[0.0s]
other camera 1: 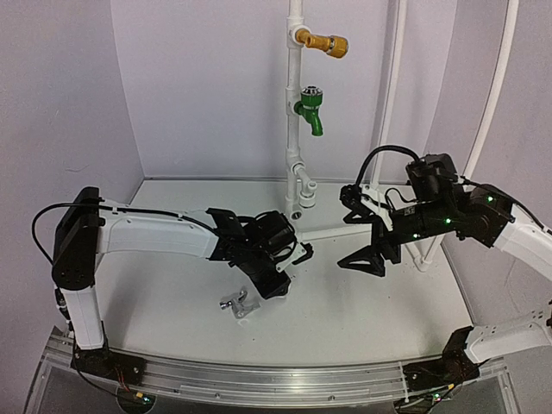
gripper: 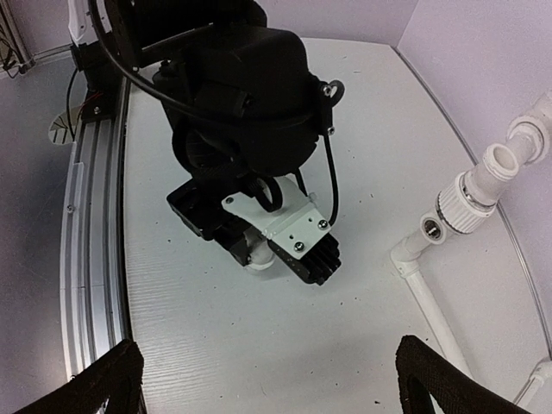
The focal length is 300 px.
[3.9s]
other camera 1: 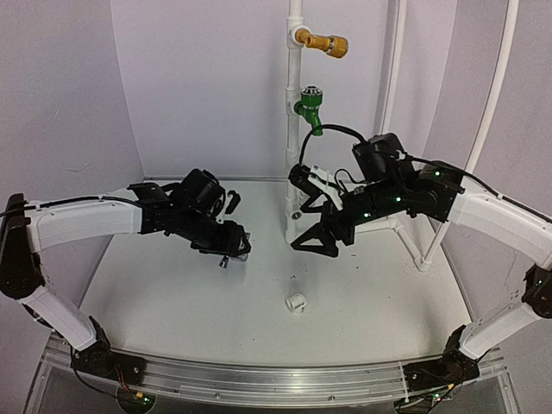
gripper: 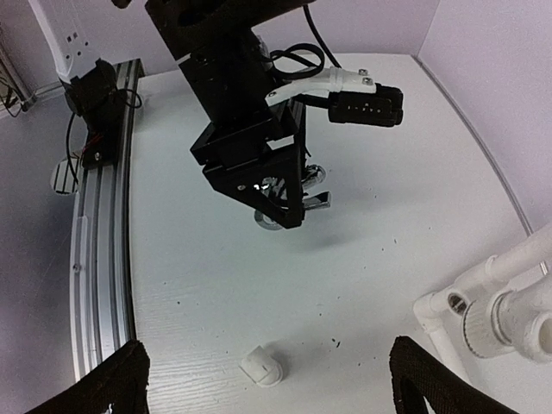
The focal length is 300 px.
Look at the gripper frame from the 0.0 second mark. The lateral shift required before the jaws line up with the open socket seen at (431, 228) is 17.3 cm right.
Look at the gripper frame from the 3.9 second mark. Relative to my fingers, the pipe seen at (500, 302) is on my right.
